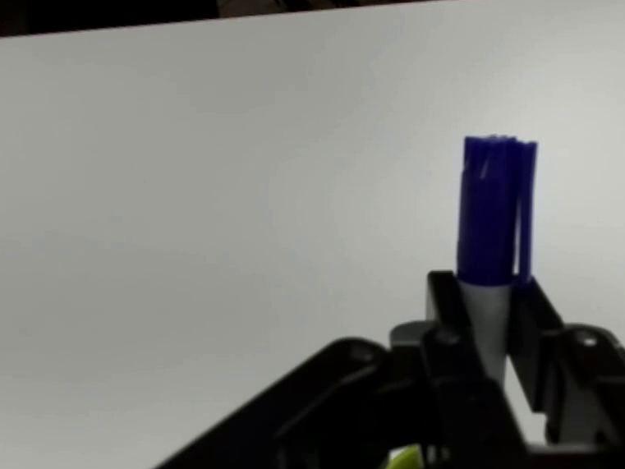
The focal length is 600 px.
nearer of the surface at (x=182, y=98) and the surface at (x=259, y=288):
the surface at (x=259, y=288)
the marker camera range:
0.148 m
the surface at (x=464, y=89) distance from viewpoint:
0.425 m
